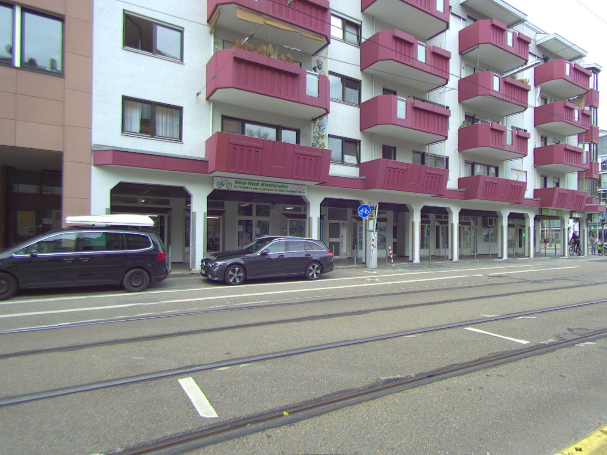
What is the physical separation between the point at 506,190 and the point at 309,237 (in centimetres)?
1476

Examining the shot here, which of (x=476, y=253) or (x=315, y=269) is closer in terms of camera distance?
(x=315, y=269)

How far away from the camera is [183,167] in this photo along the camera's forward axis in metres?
13.2

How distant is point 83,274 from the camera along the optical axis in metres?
9.92

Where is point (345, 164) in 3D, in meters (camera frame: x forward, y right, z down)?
(17.35, 1.98, -2.83)

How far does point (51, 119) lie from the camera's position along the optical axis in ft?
38.5

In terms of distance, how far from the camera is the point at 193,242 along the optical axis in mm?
13846

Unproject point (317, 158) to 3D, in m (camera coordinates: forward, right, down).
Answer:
(14.97, 0.57, -2.65)

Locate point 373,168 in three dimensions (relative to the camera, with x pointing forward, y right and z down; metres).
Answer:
(16.62, 3.17, -2.55)

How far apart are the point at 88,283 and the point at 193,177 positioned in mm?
4920

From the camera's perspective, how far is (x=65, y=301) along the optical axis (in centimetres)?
845

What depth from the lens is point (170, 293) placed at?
9.43m

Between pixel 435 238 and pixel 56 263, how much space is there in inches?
894

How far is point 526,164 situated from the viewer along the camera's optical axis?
2536cm

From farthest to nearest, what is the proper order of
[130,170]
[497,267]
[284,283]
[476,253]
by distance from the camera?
[476,253], [497,267], [130,170], [284,283]

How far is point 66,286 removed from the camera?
10.5 m

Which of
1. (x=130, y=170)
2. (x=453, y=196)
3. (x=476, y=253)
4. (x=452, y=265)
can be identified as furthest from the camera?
(x=476, y=253)

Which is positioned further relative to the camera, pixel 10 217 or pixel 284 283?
pixel 10 217

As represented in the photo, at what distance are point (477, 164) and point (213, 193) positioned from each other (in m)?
16.2

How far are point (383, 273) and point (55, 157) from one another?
12157 mm

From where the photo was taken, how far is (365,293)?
9014 mm

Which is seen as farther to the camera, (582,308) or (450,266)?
(450,266)

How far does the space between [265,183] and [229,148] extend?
8.16ft
